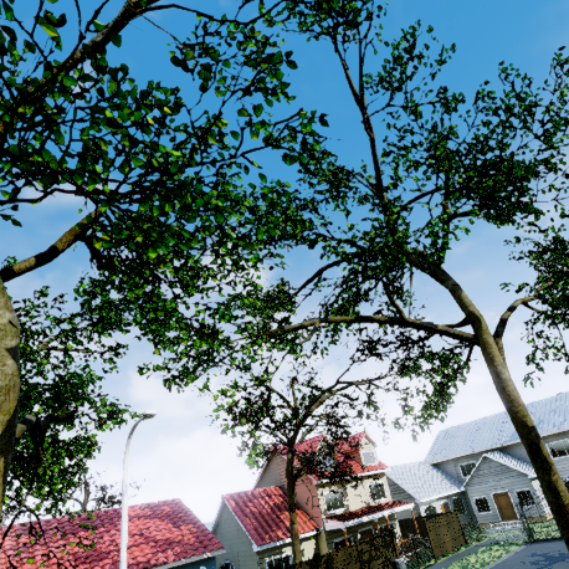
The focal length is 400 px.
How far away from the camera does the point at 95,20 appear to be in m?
3.22

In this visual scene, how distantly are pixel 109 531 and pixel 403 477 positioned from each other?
26.0 metres

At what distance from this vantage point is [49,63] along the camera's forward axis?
372 centimetres

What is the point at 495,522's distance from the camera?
33363mm

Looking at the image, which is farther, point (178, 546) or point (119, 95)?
point (178, 546)

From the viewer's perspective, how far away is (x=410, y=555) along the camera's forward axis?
25.1m

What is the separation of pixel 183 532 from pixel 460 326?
19.7 meters

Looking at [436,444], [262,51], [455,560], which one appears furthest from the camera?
[436,444]

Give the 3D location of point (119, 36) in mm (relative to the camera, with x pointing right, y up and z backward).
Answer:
(-1278, 1944, -3257)

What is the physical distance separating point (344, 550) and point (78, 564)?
13.8m

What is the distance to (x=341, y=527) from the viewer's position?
25.9 m

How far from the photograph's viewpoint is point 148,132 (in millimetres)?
3861

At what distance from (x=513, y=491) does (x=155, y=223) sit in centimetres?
3967

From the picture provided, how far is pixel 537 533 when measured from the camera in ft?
89.0

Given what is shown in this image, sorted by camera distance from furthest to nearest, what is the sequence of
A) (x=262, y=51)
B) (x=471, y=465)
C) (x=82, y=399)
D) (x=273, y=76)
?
(x=471, y=465) → (x=82, y=399) → (x=262, y=51) → (x=273, y=76)

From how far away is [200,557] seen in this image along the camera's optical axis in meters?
21.6

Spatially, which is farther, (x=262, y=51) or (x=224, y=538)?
(x=224, y=538)

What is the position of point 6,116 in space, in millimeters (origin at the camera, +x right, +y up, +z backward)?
(-2907, 1770, -4429)

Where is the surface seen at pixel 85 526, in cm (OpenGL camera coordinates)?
(-578, -708, -1186)

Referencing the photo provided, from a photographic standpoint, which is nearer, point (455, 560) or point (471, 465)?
point (455, 560)

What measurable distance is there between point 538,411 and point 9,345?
1753 inches

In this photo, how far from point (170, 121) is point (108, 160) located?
13.8ft

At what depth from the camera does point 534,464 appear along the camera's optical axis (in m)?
14.0
